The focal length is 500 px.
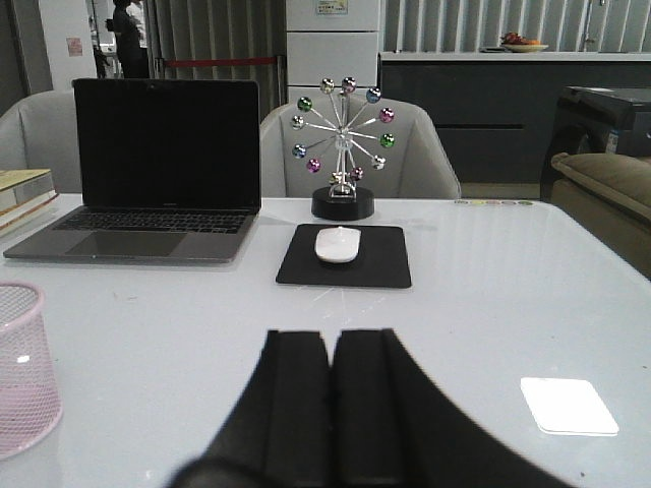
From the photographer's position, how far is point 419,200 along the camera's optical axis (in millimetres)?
898

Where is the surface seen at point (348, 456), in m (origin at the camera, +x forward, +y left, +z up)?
(0.080, -0.004, -0.036)

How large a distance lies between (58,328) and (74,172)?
2.628 ft

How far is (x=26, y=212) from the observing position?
0.778m

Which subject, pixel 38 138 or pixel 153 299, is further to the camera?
pixel 38 138

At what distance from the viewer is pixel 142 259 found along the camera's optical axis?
2.132 ft

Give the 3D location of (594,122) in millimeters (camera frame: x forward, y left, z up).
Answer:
(1778, -957, 386)

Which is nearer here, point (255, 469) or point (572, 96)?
point (255, 469)

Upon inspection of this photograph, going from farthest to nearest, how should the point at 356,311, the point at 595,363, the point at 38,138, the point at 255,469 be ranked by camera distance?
the point at 38,138, the point at 356,311, the point at 595,363, the point at 255,469

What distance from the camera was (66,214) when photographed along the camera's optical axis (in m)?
0.826

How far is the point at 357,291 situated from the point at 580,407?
254mm

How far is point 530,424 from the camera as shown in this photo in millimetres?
382

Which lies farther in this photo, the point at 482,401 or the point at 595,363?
the point at 595,363

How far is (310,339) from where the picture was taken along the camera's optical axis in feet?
0.364

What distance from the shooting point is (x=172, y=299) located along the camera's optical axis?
1.845 feet

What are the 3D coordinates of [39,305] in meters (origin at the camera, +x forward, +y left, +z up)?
(0.353, 0.198, -0.051)

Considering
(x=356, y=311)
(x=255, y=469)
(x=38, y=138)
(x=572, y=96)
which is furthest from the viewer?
(x=572, y=96)

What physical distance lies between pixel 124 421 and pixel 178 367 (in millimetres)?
71

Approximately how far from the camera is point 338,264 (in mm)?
639

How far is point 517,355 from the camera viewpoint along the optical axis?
0.463 metres

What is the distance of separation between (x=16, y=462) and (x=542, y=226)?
2.352 feet

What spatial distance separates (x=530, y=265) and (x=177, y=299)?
43.7 centimetres

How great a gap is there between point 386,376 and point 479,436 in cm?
2.4
